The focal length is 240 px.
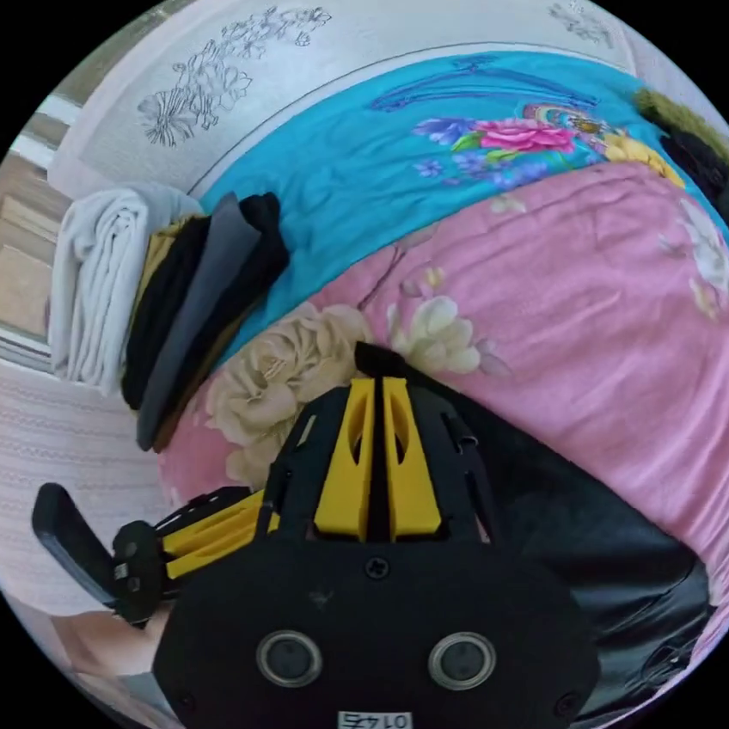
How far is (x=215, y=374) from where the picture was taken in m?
0.251

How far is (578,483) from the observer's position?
0.307ft

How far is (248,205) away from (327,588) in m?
0.365

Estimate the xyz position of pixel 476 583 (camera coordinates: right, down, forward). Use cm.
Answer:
(2.4, 4.7, 3.5)

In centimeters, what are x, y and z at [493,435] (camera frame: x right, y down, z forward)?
(7.5, 4.1, 12.5)

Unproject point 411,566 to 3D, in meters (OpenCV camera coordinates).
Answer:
(0.010, 0.044, 0.041)

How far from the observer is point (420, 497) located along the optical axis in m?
0.062

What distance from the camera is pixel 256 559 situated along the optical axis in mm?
42

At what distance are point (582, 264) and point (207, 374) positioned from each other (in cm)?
37.7

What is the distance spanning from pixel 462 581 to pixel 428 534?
18 millimetres

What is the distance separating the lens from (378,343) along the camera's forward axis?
7.11 inches

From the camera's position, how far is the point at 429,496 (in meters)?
0.062

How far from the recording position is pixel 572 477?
9.6 centimetres

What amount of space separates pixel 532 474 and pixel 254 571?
0.140 metres

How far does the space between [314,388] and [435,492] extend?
145mm

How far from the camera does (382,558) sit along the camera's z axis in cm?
4.3

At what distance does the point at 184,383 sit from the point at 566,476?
37.1cm

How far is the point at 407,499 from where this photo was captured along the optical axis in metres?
0.062
